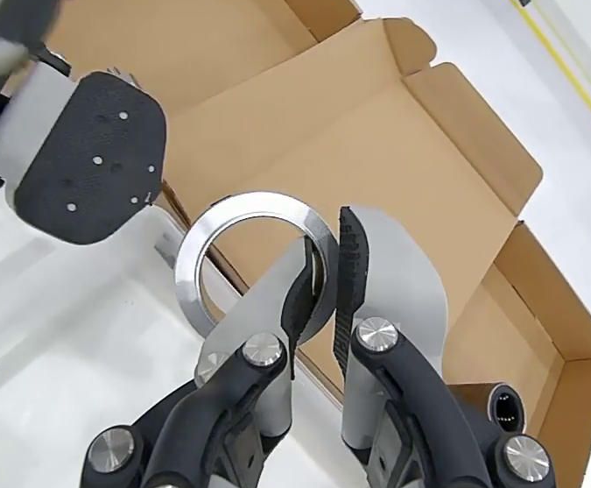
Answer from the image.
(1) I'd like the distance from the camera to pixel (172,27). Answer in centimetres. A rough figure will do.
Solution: 40 cm
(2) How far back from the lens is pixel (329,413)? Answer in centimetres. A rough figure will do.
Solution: 28 cm
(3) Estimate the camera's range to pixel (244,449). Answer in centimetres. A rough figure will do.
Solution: 8 cm
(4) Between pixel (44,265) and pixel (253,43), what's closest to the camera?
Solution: pixel (44,265)
